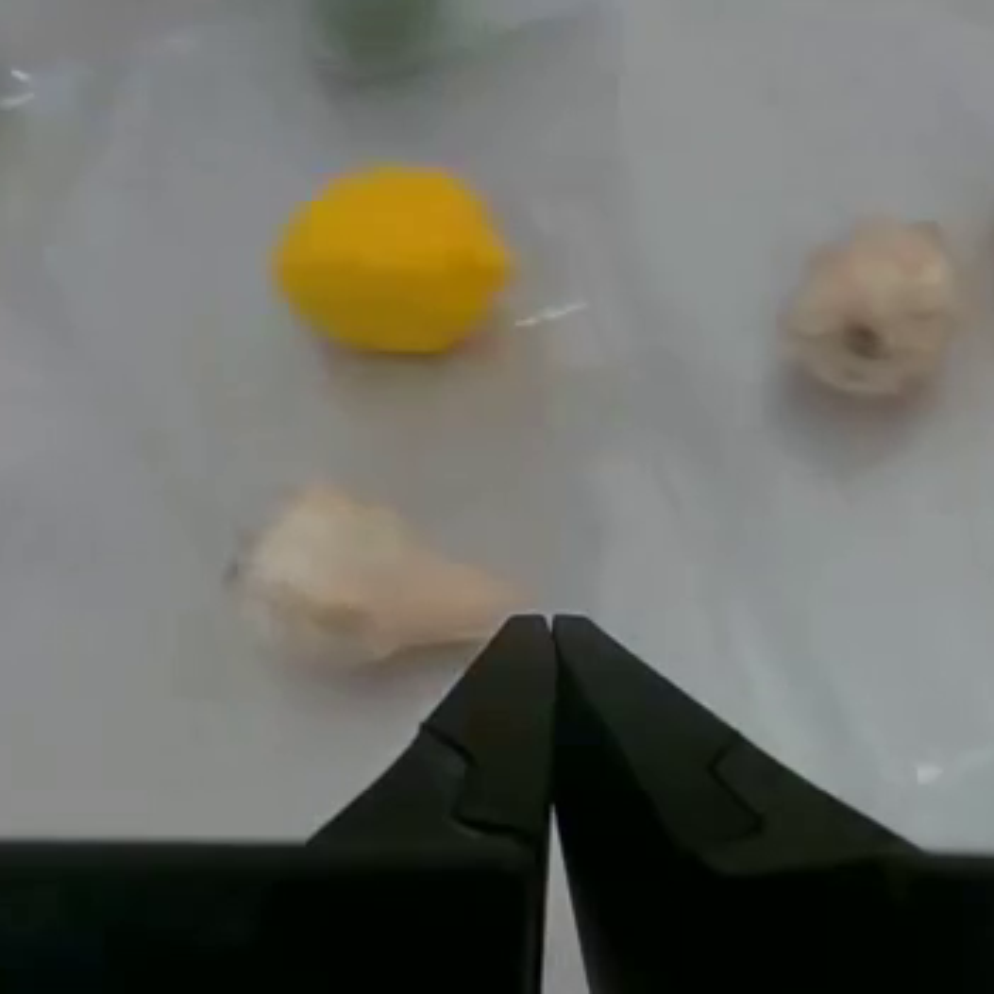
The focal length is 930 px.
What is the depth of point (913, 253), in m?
0.212
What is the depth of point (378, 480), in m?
0.255
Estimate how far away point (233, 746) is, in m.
0.222
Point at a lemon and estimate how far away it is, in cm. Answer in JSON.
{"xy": [392, 256], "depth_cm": 24.1}
